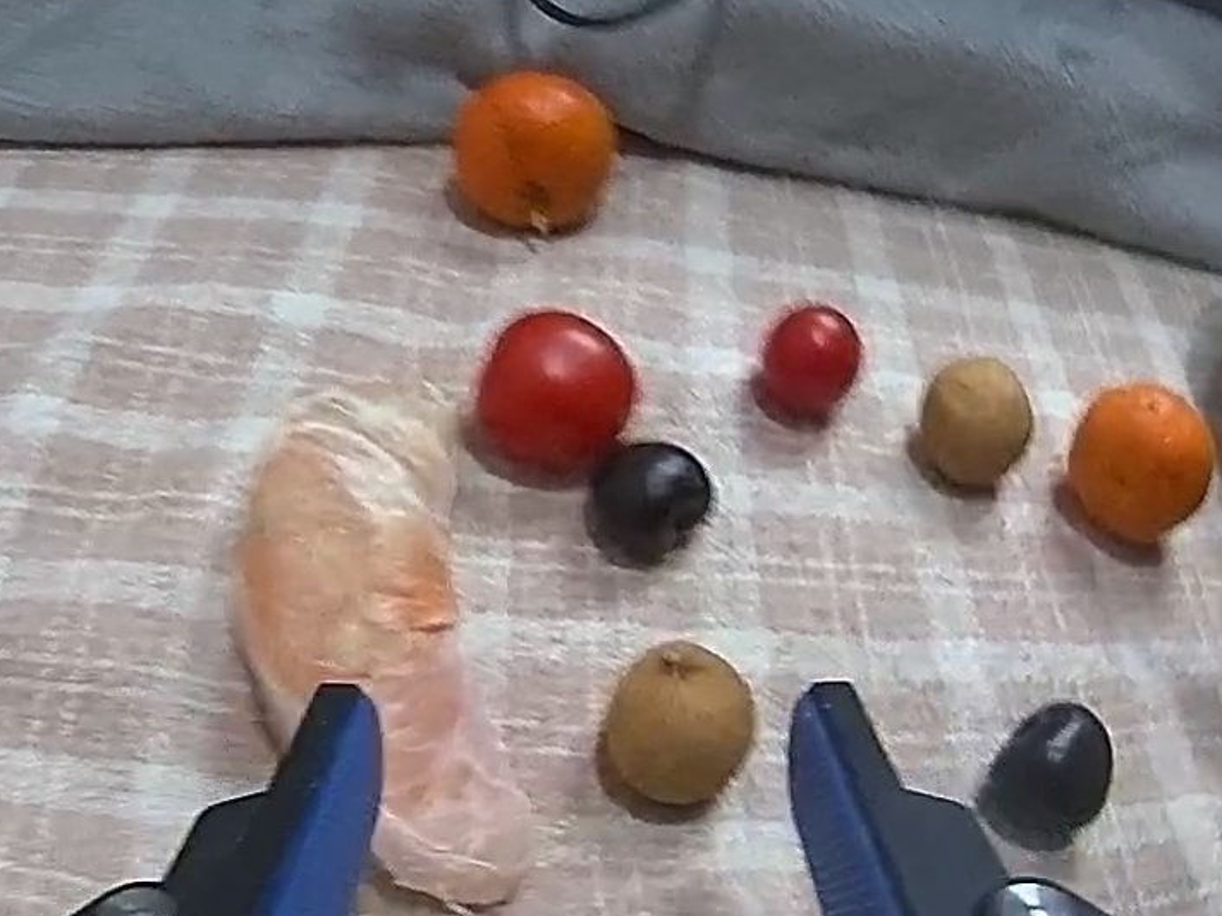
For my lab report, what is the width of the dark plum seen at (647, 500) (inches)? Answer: 0.9
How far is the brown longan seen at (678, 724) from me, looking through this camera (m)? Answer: 0.162
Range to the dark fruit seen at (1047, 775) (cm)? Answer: 16.7
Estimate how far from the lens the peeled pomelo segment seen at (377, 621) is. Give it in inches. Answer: 6.4
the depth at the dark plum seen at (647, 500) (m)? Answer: 0.199
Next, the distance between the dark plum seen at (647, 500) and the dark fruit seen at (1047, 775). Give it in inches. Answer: 3.6
